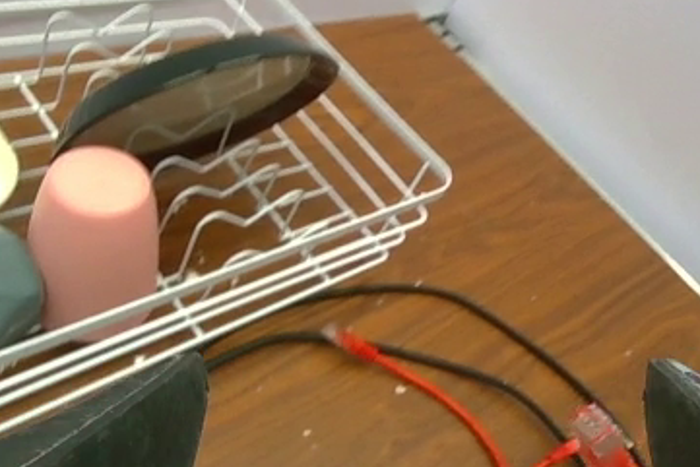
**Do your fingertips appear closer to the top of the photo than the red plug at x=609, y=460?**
Yes

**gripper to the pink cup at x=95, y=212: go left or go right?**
Left

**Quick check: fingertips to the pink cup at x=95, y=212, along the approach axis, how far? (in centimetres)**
Roughly 20.6 cm

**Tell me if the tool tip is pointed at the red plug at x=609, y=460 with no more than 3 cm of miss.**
No

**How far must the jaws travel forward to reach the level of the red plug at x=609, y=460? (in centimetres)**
Roughly 0.6 cm

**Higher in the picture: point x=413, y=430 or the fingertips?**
The fingertips

